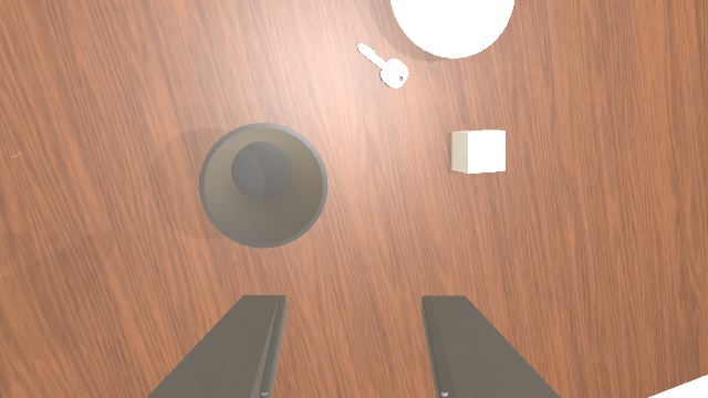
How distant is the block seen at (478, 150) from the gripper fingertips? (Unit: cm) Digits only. 30.9
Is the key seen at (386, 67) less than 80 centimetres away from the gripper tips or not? yep
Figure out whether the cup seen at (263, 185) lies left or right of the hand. left
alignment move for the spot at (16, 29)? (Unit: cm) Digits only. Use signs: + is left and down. 24.5, -1.4
